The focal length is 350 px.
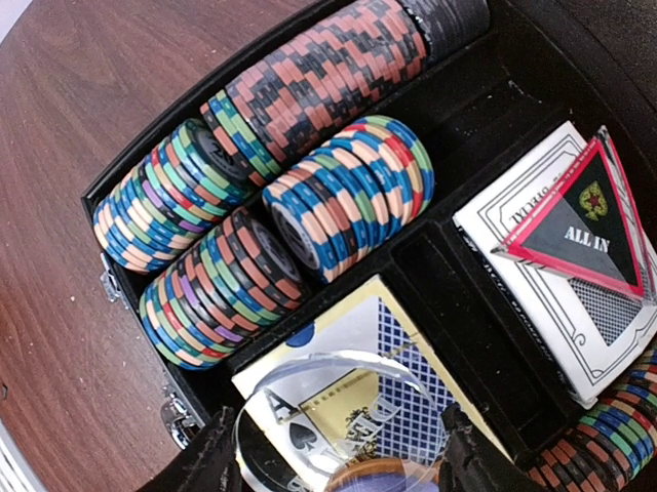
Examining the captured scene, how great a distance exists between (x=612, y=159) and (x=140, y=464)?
0.879 feet

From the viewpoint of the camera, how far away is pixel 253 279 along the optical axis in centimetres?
10.2

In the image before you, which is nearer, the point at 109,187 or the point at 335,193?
the point at 335,193

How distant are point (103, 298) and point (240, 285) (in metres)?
0.113

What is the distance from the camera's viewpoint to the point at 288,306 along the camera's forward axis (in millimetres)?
111

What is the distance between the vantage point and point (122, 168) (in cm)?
12.7

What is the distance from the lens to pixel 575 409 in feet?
0.333

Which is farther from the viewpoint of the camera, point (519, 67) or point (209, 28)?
point (209, 28)

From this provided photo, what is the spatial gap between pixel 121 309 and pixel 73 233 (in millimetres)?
59

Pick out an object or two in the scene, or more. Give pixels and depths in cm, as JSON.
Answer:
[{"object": "card deck", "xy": [364, 308], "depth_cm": 11.2}]

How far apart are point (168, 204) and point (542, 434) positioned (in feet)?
0.544

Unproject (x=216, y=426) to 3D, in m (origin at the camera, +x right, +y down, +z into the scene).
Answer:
(-0.028, 0.044, 0.073)

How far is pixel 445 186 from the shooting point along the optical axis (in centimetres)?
12.7

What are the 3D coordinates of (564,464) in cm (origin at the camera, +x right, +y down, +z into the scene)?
(8.4, 8.1, 9.0)

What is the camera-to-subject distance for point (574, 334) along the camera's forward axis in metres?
0.099

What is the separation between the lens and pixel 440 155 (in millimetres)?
134

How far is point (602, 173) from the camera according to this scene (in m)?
0.099

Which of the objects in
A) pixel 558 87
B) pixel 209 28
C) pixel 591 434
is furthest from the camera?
pixel 209 28
